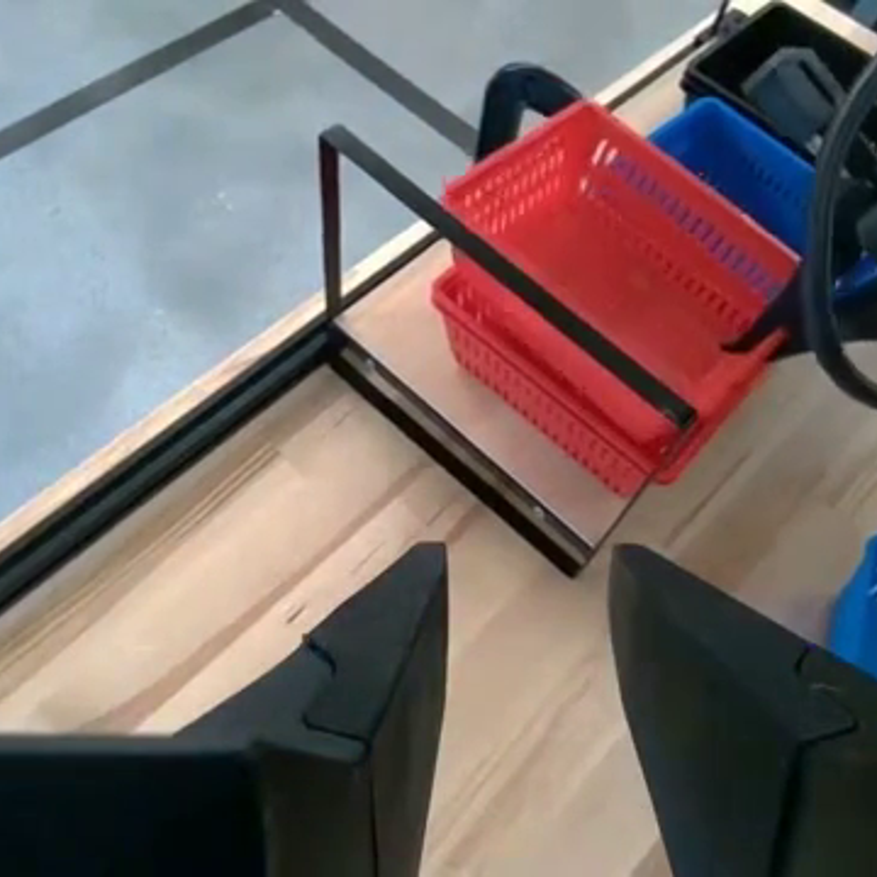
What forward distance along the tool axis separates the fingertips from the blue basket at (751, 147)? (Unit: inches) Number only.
16.0

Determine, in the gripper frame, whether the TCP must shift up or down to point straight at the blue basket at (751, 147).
up

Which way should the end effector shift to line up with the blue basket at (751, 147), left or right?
right

